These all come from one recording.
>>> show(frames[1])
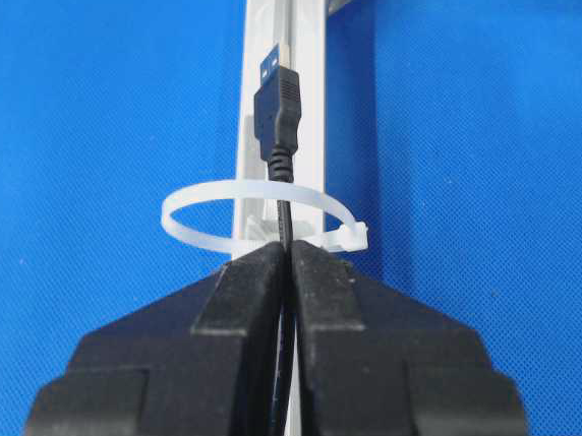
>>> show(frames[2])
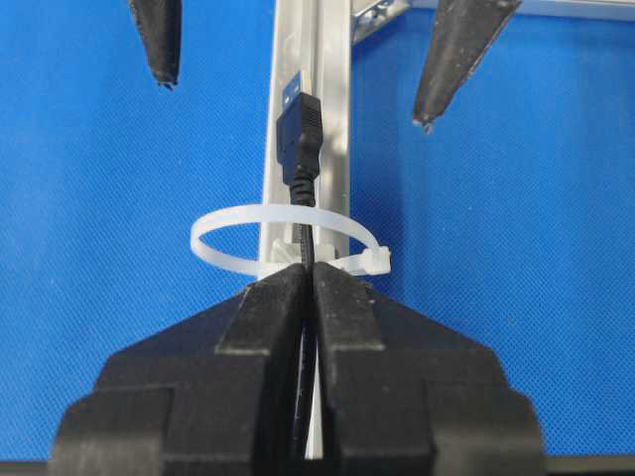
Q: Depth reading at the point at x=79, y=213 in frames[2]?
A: Approximately 24.3 centimetres.
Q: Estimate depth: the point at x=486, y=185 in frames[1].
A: It's roughly 25.1 centimetres from the lens.
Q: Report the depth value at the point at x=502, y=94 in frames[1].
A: Approximately 26.9 centimetres.
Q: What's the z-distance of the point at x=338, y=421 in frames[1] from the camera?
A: About 7.7 centimetres.
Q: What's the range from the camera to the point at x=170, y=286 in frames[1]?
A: Estimated at 23.0 centimetres.
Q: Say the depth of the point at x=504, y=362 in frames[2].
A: Close to 22.6 centimetres.
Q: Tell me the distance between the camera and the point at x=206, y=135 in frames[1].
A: 25.6 centimetres, roughly.
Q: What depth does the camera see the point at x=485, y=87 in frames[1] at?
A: Roughly 27.0 centimetres from the viewpoint.
